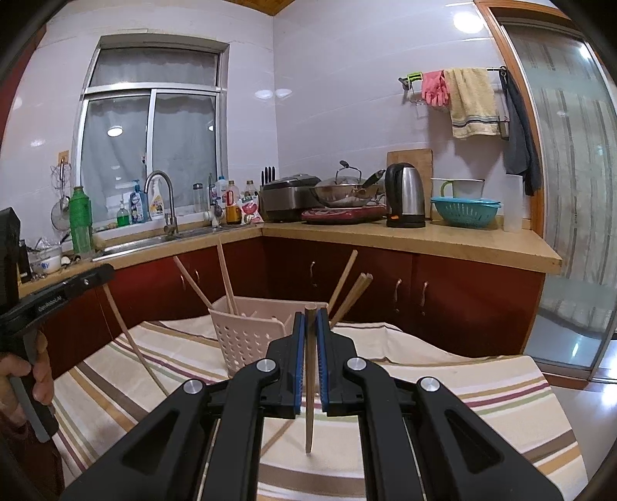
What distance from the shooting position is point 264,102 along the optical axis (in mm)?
1571

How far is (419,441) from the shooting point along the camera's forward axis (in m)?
0.050

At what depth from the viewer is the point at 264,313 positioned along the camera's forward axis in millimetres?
381

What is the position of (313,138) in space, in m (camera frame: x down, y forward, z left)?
(-0.821, 1.454, -0.026)

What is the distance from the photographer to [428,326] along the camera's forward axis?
0.602m

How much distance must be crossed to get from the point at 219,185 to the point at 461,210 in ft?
4.316

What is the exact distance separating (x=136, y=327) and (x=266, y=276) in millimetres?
681

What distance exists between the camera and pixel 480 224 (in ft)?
2.264

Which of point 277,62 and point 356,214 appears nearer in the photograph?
point 356,214

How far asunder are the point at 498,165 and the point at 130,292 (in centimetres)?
158.3

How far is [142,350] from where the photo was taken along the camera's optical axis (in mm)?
437

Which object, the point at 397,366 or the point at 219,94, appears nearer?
the point at 397,366

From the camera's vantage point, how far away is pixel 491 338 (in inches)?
18.35

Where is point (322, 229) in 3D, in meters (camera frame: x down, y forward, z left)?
(-0.105, 0.825, -0.044)

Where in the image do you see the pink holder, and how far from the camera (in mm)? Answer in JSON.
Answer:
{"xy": [246, 335], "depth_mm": 329}

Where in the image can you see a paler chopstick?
(310, 385)

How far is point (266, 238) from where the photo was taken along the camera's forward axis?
1.077m

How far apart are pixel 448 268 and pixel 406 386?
1.835 feet

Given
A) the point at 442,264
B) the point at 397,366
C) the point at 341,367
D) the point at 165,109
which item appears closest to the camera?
the point at 341,367
